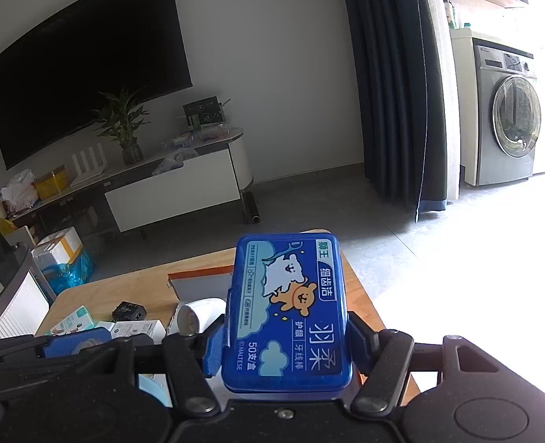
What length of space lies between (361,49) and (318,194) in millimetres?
838

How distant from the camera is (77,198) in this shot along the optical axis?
1302 mm

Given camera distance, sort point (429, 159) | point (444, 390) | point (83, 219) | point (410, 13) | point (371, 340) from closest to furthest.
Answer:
point (444, 390) → point (371, 340) → point (410, 13) → point (429, 159) → point (83, 219)

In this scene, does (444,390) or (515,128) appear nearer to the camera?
(444,390)

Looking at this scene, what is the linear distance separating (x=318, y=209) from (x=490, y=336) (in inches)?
39.42

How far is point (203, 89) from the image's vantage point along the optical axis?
1454 mm

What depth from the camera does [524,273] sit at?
0.752 meters

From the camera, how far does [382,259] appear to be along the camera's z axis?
1018mm

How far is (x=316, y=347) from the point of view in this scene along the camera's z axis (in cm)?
10.5

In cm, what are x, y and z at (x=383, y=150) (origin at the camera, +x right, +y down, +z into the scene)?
(52.0, -34.4, 129.4)

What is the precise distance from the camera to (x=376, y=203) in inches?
55.63

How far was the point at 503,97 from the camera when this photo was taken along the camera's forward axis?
3.739 feet

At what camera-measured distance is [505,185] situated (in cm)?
135.8

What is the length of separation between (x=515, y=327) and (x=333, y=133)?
1.378 metres

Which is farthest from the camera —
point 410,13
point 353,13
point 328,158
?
point 328,158

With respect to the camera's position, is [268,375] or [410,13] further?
[410,13]

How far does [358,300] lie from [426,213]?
1.097 meters

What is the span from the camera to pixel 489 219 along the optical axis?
109.2 cm

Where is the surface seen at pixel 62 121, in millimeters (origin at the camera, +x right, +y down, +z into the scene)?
(-1235, -621, 1331)

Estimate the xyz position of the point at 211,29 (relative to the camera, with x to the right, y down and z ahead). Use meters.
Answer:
(-0.335, -1.041, 1.315)

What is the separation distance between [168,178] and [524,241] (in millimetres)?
1549

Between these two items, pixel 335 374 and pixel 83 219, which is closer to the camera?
pixel 335 374

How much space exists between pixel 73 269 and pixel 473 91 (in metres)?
2.196
